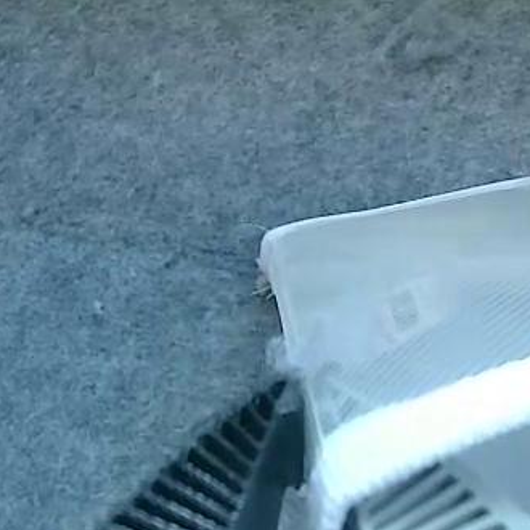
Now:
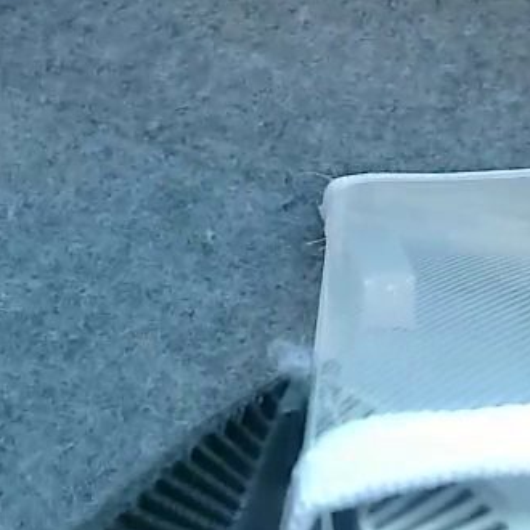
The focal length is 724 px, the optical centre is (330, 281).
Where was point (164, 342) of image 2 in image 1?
[71, 420]
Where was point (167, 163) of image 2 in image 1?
[48, 244]
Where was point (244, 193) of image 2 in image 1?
[126, 260]
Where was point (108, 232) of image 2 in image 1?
[0, 323]
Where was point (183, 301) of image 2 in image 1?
[83, 375]
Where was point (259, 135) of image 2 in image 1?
[132, 201]
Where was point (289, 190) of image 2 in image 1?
[169, 248]
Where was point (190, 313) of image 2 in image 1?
[91, 386]
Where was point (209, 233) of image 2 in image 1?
[97, 305]
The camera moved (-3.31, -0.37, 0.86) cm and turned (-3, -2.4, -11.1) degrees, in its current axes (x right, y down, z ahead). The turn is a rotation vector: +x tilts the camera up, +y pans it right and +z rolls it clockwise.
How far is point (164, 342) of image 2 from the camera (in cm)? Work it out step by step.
Same point in image 1: (71, 420)
Lens distortion: small
With the camera's turn undone = (71, 420) rotated by (3, 2.4, 11.1) degrees = (88, 331)
Disparity in x = 88 - 164 = -76 px
Pixels from centre = 88 - 330 = -242 px
Depth = (focal length · move right - pixels from centre · move ahead) / disparity = (724 · (-3.31) - (-242) · 0.86) / (-76) = (-2396.44 - (-208.12)) / (-76) = -2188.32 / (-76) = 28.8 cm
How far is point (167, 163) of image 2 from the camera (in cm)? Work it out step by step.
Same point in image 1: (48, 244)
Lens distortion: small
With the camera's turn undone = (48, 244) rotated by (3, 2.4, 11.1) degrees = (97, 157)
Disparity in x = 97 - 167 = -70 px
Pixels from centre = 97 - 330 = -233 px
Depth = (focal length · move right - pixels from centre · move ahead) / disparity = (724 · (-3.31) - (-233) · 0.86) / (-70) = (-2396.44 - (-200.38)) / (-70) = -2196.06 / (-70) = 31.4 cm
